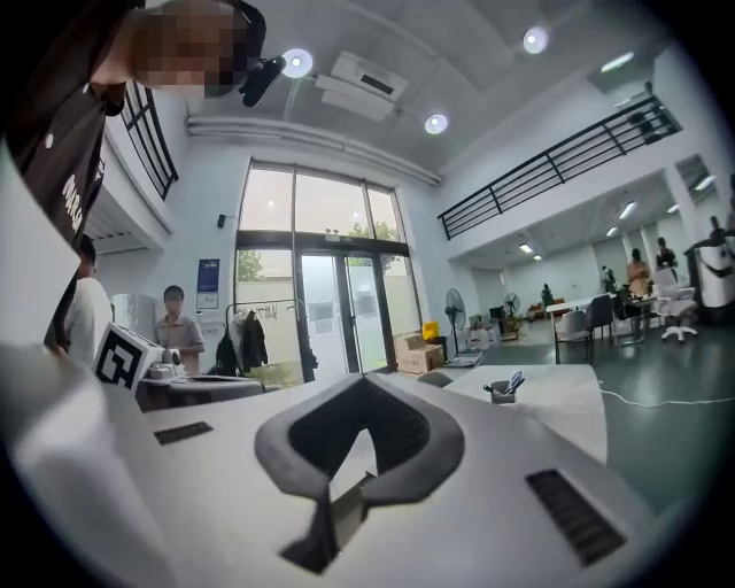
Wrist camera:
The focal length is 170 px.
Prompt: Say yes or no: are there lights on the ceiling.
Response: Yes, there are.

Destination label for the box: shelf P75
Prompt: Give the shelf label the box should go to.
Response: P75

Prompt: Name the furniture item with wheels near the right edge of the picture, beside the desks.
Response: It is a white office chair.

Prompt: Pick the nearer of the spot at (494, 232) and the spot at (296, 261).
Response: spot at (296, 261)

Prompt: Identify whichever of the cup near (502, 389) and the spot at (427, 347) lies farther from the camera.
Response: spot at (427, 347)

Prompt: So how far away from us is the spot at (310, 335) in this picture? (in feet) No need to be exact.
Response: 9

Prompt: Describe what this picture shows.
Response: A fisheye view of a bright, high-ceilinged workspace with people, desks, chairs and tall glass doors, seen over a pale surface with a black gripper-like part in front.

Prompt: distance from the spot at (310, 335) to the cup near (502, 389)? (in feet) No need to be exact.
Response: 8

